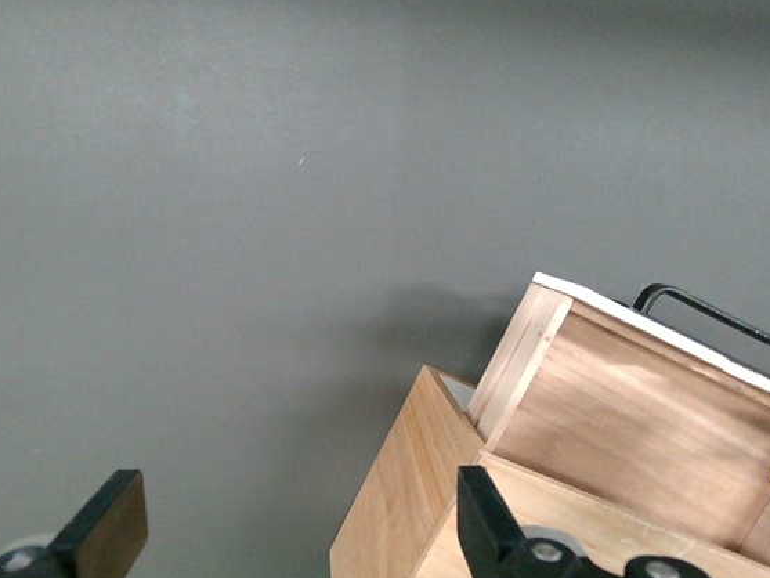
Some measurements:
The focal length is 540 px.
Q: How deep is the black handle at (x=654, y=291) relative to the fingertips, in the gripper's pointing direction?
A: 10.6 in more.
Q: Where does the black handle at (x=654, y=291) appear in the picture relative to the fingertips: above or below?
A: In the picture, the black handle at (x=654, y=291) is above the fingertips.
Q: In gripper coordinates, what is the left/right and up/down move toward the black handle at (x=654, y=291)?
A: Move the gripper 10.4 in right and 1.8 in up.
